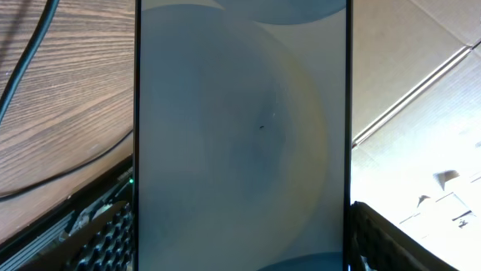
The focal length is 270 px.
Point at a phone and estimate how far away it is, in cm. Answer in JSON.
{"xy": [243, 45], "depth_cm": 9.2}
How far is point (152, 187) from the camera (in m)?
0.097
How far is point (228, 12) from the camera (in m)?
0.091
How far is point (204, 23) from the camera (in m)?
0.092
